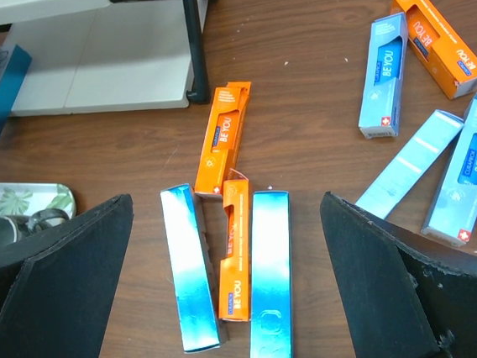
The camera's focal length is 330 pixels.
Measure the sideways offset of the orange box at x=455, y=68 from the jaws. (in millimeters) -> My estimate is 264 mm to the right.
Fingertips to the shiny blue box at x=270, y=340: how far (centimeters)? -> My estimate: 23.9 cm.
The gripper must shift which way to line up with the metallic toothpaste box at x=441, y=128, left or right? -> For the metallic toothpaste box at x=441, y=128, it's right.
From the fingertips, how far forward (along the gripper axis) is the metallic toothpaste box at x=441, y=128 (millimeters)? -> Close to 175 mm.
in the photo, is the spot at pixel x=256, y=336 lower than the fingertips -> Yes.
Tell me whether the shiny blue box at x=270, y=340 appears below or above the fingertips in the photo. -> In the photo, the shiny blue box at x=270, y=340 is below the fingertips.
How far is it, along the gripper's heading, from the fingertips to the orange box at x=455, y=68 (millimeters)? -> 243 mm from the fingertips.
